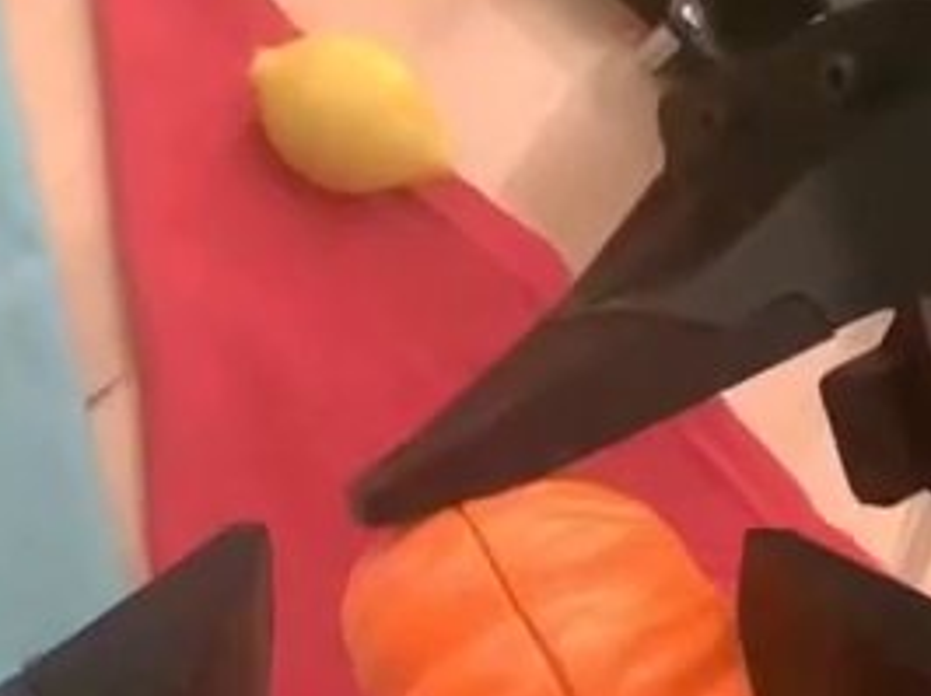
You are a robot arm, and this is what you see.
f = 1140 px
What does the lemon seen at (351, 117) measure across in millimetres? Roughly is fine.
44 mm.
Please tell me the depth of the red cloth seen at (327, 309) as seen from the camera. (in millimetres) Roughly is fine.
318 mm.
